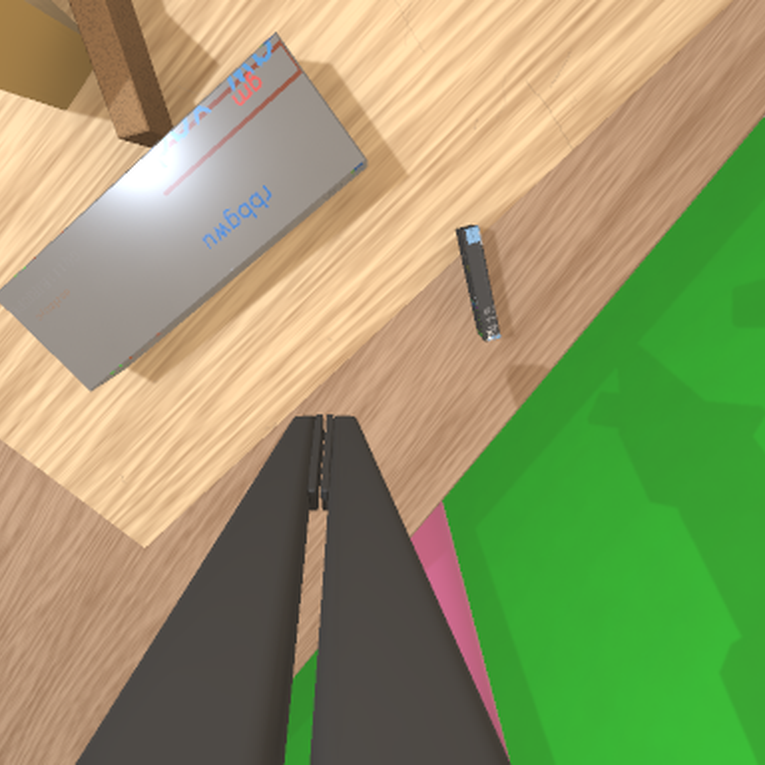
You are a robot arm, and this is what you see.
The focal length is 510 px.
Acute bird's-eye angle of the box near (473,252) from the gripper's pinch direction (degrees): 75
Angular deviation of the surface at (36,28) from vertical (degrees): 0
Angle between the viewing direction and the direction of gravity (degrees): 19
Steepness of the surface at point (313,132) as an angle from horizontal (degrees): 0
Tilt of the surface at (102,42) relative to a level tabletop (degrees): 0
